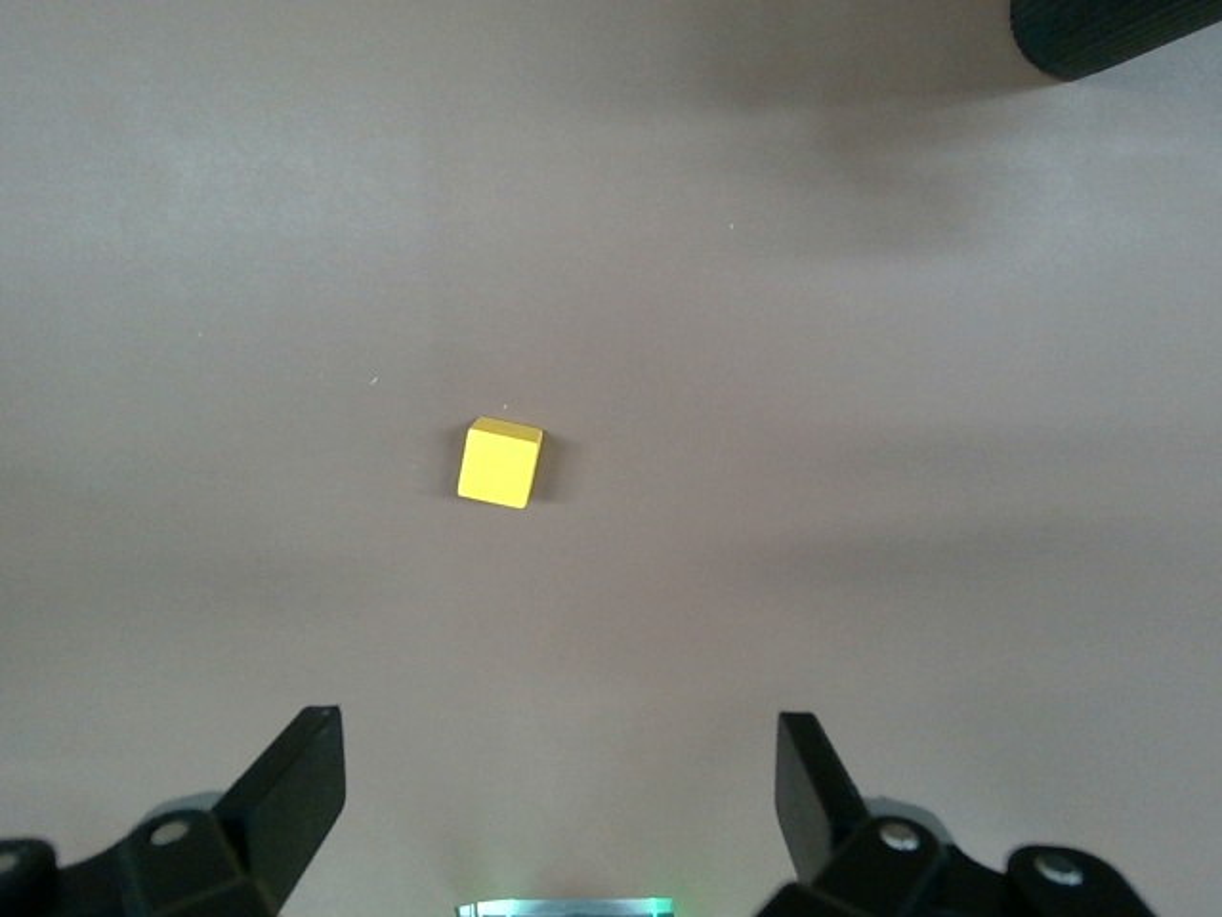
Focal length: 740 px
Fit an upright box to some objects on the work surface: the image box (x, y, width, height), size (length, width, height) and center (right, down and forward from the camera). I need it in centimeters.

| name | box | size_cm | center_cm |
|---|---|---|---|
| yellow cube | [458, 416, 84, 92] | [5.4, 5.0, 4.9] | [-7.9, -0.1, 54.1] |

